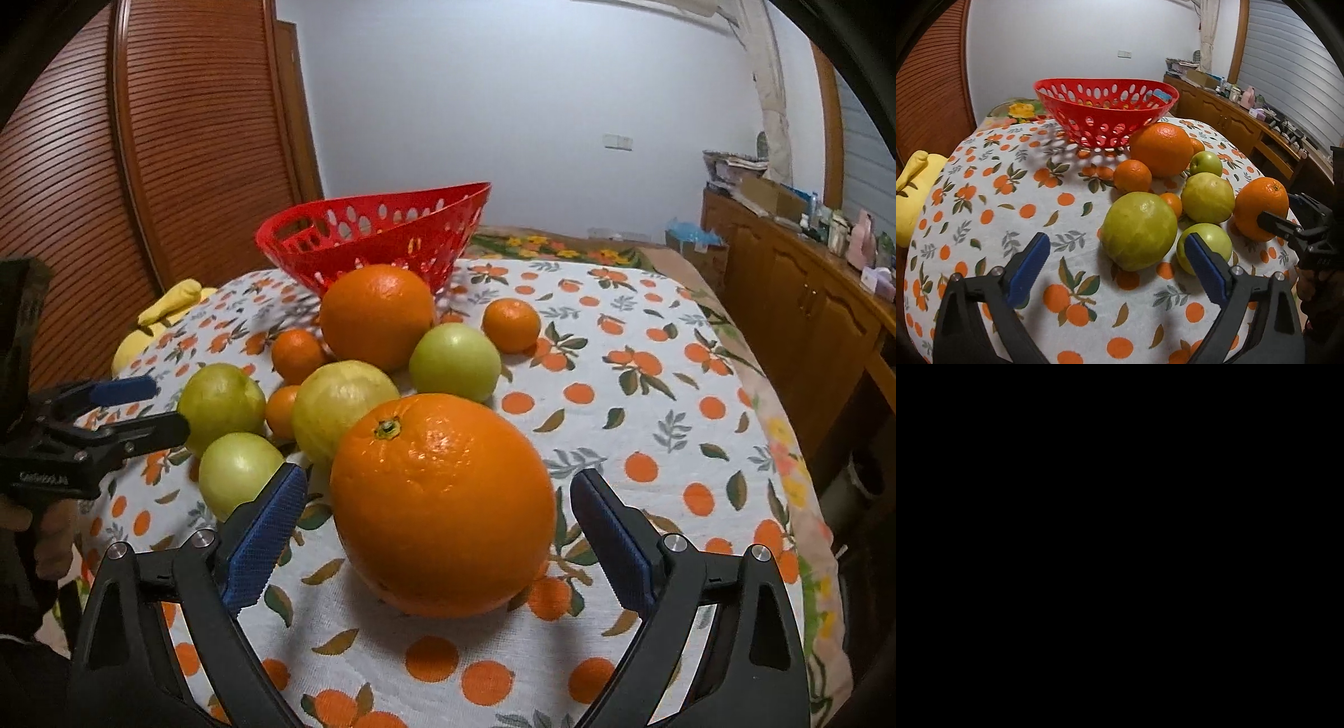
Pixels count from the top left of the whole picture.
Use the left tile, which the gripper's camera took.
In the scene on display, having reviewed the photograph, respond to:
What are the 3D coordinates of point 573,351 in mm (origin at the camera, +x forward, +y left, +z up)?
(246, -101, 14)

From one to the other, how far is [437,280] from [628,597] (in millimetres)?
292

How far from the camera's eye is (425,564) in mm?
80

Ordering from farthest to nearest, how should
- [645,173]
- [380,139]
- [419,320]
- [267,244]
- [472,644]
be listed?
[380,139] → [645,173] → [267,244] → [419,320] → [472,644]

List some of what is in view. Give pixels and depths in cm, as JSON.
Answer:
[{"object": "yellow-green fruit", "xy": [220, 403], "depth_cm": 16.9}, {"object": "basket", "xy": [380, 234], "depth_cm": 23.2}]

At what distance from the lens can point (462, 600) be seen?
0.275 feet

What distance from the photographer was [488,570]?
0.082m

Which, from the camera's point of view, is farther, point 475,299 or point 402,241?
point 475,299

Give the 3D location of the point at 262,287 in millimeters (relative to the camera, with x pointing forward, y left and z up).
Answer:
(454, 262, 125)

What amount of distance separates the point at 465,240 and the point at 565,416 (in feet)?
0.590

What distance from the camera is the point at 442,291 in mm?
352

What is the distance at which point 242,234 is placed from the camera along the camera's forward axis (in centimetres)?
98.0

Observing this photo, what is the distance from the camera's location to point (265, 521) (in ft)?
0.258

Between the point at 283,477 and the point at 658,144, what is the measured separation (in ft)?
7.581

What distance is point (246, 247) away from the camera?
1.013m

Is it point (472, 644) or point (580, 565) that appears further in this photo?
point (580, 565)

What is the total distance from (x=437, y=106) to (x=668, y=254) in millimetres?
1564

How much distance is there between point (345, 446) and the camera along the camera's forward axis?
0.102m
